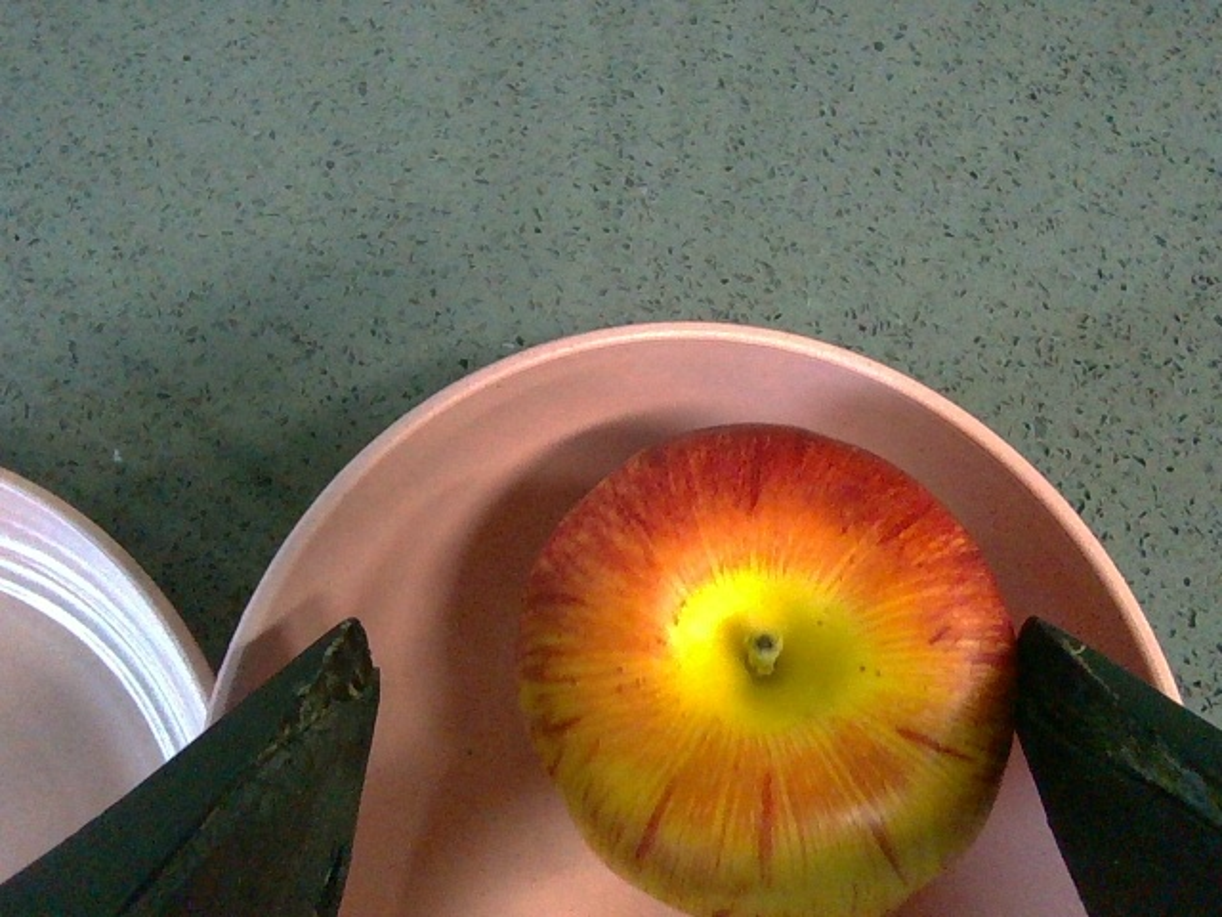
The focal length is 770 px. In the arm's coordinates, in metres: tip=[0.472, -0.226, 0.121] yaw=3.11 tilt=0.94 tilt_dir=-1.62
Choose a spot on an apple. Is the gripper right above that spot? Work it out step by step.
Apple: at (768, 669)
Going straight down, the gripper lands at: (676, 630)
Gap right in the picture ≈ 0.009 m
Gap up in the picture ≈ -0.007 m
Picture right, in the arm's axes = (cos(yaw), sin(yaw)) = (cos(3.11), sin(3.11)) = (-1.000, 0.032)
Picture up, in the arm's axes = (-sin(yaw), cos(yaw)) = (-0.032, -1.000)
Move = gap right × picture right + gap up × picture up = 0.009 × (-1.000, 0.032) + (-0.007) × (-0.032, -1.000) = (-0.009, 0.007) m
Target = tip + move = (0.472, -0.226) + (-0.009, 0.007) = (0.463, -0.219) m
Distance to move = √((-0.009)² + 0.007²) = 0.011 m
Lined up (within 0.02 m)? 0.011 < 0.02, so yes
